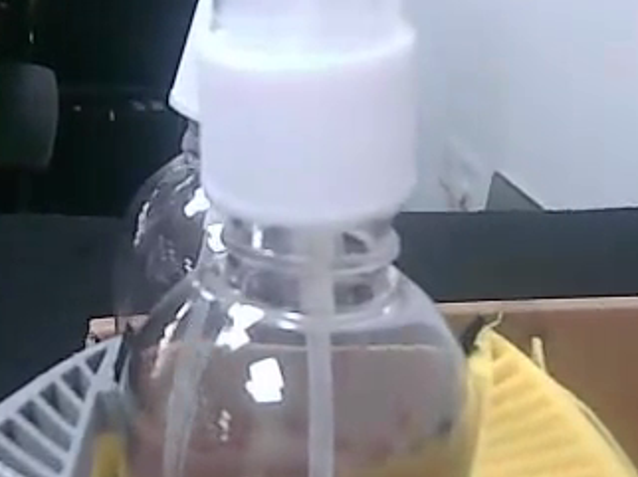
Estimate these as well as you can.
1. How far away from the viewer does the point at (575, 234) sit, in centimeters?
39.5 cm.
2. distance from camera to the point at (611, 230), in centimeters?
40.3 cm.
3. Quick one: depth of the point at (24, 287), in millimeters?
307 mm.
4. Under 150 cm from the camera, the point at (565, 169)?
Yes.
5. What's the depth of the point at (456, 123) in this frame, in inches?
57.4 in.
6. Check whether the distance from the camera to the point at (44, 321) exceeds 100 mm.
Yes.
